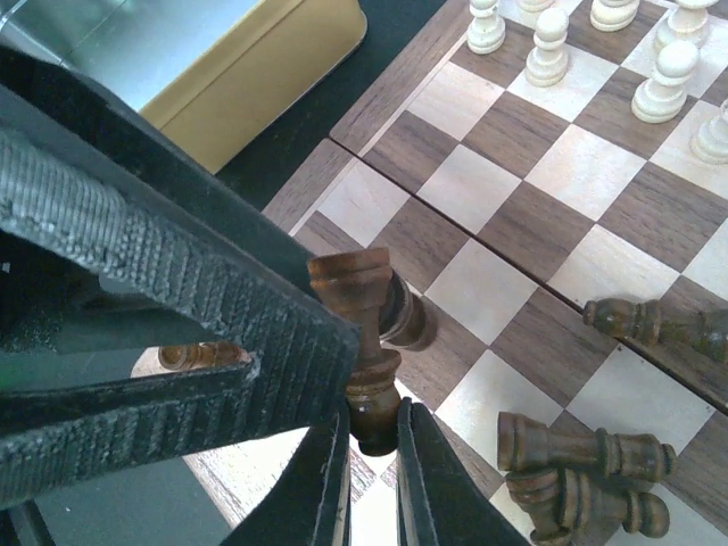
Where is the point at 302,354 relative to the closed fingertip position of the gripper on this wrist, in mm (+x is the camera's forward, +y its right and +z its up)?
(-30, -11, 22)

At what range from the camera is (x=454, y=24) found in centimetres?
20.0

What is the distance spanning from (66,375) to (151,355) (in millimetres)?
83

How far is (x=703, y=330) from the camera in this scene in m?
0.127

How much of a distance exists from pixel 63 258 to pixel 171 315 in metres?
0.026

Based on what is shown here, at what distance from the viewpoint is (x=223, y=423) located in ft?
0.210

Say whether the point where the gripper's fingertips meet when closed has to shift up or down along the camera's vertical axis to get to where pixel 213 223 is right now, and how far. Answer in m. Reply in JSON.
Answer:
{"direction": "up", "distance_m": 0.044}

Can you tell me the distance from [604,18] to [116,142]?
0.183 m

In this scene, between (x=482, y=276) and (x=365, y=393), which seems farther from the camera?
(x=482, y=276)

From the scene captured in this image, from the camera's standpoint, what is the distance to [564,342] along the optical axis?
148 mm

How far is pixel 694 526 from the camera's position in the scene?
12.5 cm

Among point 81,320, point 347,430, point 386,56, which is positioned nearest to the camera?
point 347,430

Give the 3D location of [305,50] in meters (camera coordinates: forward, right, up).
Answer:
(0.227, -0.028, 0.115)

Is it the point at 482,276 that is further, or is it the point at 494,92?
the point at 494,92

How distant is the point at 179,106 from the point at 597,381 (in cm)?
20.8

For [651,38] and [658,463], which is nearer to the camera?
[658,463]

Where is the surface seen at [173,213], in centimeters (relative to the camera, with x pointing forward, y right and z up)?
(5.6, -2.3, 0.8)

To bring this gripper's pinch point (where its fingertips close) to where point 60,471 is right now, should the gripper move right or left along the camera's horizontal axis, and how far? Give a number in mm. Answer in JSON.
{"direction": "left", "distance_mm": 42}

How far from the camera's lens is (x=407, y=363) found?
16.3 cm

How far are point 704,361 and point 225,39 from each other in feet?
0.725

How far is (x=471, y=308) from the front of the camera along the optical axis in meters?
0.161

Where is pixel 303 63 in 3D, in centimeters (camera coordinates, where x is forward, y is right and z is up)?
(23.2, -2.9, 11.0)

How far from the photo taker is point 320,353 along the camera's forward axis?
0.217 ft

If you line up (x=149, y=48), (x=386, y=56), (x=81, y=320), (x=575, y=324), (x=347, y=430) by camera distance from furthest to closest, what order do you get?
(x=149, y=48), (x=386, y=56), (x=575, y=324), (x=81, y=320), (x=347, y=430)

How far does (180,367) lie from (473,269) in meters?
0.112

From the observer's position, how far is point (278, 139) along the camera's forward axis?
24.6 centimetres

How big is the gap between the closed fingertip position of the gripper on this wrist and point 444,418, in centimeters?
6.6
